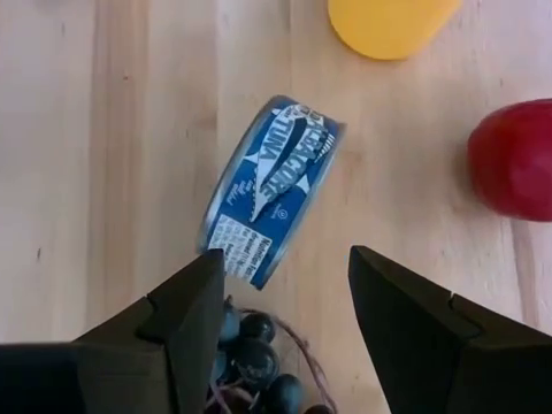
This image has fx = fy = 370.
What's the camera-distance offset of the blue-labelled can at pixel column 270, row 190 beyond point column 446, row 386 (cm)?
Around 7.2 cm, I think.
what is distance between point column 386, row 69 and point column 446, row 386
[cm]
Around 21.7 cm.
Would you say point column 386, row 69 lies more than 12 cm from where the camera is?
yep
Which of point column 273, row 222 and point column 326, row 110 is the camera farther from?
Probably point column 326, row 110.
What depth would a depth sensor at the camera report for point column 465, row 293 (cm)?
That's 22.2 cm.
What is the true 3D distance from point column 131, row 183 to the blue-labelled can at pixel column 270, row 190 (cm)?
That's roughly 11.2 cm.
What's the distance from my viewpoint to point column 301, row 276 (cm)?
It's 21.4 cm away.
